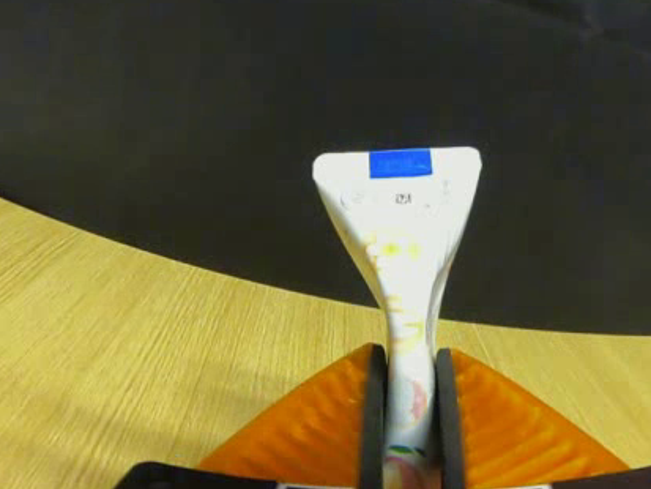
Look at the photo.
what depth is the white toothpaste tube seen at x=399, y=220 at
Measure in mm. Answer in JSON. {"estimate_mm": 143}
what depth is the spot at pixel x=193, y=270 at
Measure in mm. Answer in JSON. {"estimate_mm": 450}
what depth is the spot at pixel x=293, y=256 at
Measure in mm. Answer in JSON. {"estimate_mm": 440}
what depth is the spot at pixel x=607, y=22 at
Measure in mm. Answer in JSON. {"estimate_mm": 295}
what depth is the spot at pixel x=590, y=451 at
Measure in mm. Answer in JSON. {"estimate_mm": 88}
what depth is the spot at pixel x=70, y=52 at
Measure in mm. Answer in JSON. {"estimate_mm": 358}
